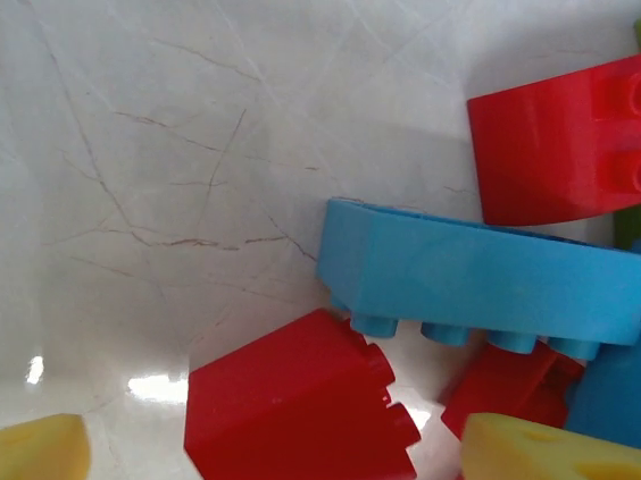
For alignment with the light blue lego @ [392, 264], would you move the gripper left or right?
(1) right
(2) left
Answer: 1
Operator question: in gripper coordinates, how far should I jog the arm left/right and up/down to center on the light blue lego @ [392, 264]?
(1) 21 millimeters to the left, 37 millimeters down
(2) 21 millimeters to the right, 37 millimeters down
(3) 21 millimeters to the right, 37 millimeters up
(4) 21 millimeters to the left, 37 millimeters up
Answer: 3
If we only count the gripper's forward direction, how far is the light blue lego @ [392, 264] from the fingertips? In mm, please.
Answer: 5 millimeters
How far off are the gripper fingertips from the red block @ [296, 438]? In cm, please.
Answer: 0.9 centimeters
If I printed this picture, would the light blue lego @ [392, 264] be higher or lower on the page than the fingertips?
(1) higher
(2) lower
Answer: 1
